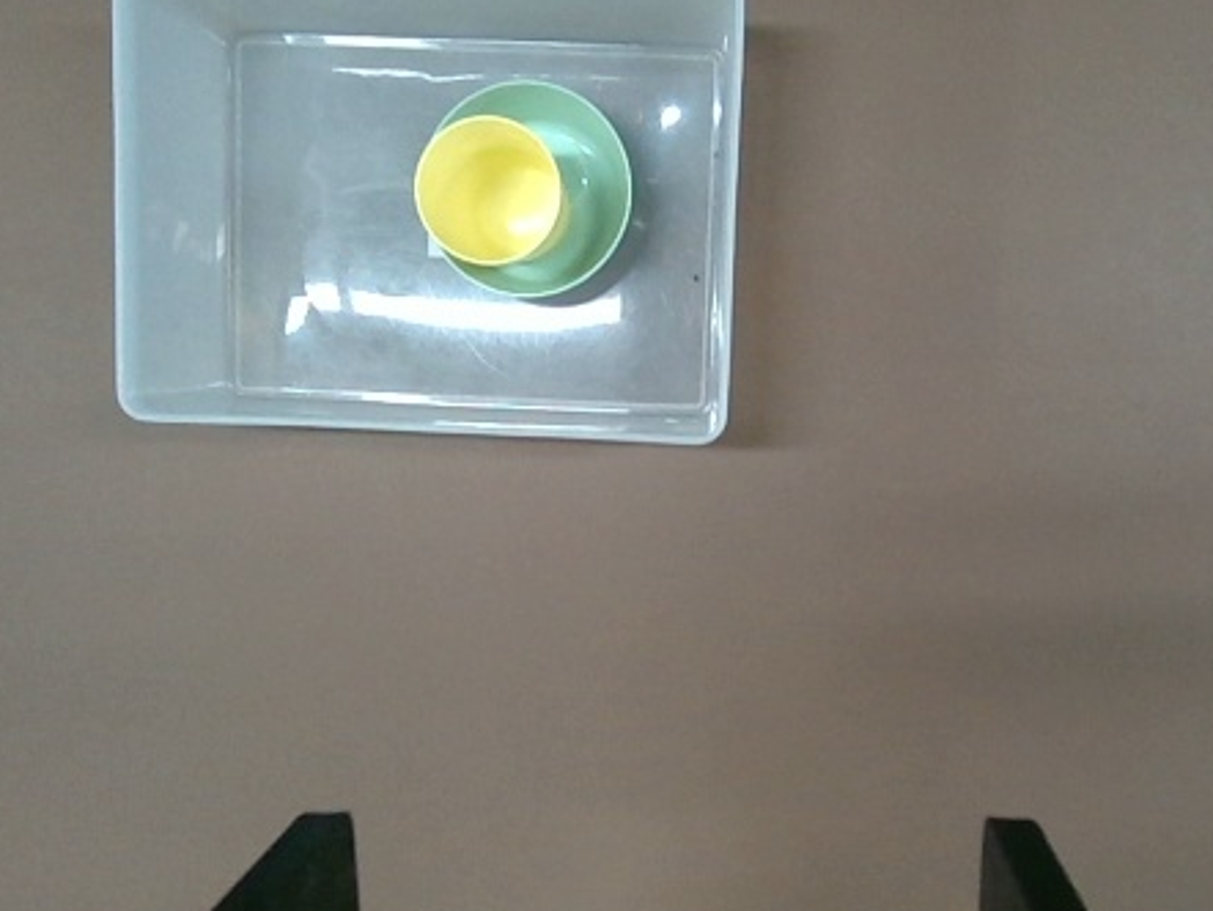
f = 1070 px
Q1. is the yellow cup at pixel 492,209 thinner than 1 inch across
A1. no

Q2. Please tell me the depth of the yellow cup at pixel 492,209 as seen from the camera.
A2. 22.6 inches

